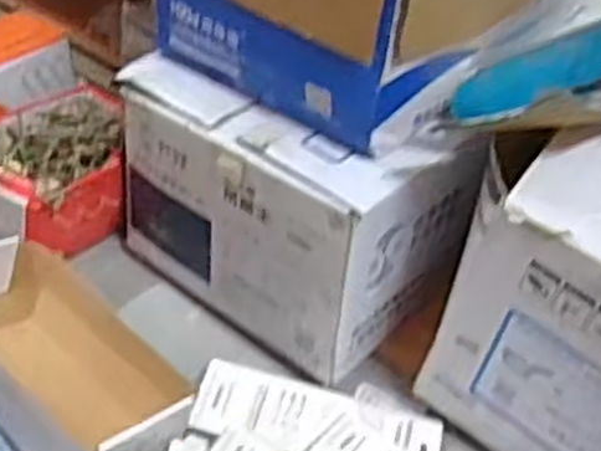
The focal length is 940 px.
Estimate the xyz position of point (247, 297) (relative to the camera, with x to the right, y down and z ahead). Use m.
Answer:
(-0.052, 0.070, 0.938)

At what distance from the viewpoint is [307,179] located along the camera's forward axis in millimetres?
810

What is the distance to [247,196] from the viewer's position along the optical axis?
0.855 meters

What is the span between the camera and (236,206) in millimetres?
874

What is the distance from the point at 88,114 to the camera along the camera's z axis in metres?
1.003

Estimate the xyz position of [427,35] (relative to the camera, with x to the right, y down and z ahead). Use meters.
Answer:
(0.107, -0.160, 0.787)

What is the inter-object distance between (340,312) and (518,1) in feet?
1.111

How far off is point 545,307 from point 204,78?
0.373 m

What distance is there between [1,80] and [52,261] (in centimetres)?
21.3

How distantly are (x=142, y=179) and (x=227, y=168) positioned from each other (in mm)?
158

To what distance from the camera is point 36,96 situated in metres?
1.027

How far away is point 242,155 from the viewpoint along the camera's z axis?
32.65 inches

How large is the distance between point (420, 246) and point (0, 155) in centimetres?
45.8

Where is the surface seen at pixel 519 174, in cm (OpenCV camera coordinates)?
(17.1, -4.1, 74.2)

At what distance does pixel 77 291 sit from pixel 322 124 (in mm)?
297

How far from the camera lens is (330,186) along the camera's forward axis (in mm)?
804

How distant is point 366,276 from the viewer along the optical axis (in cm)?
85.2

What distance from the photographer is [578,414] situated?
0.802m
